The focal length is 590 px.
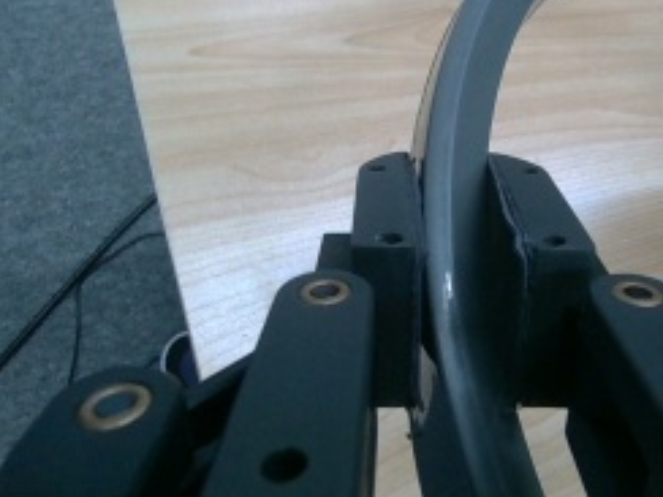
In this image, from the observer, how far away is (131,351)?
843mm

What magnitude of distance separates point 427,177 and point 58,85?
0.992 m

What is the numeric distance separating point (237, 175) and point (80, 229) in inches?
27.43

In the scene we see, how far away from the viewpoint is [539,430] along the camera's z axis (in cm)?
24.5

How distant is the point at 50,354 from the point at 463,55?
2.749 ft

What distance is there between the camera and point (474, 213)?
9.4cm

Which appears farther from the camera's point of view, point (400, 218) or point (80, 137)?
point (80, 137)

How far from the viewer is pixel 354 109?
11.21 inches

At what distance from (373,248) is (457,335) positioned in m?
0.019

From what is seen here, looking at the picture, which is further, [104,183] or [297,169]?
[104,183]

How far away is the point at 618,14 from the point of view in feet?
1.132

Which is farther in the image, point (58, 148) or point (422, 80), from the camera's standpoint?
point (58, 148)

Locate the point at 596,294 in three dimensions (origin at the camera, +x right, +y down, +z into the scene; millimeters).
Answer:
(34, 6, 72)

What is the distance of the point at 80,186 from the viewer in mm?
908

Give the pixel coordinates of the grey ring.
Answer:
[463,142]

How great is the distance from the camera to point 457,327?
85mm

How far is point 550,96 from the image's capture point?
1.019ft

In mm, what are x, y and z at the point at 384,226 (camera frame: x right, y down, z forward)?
(8, -3, 84)
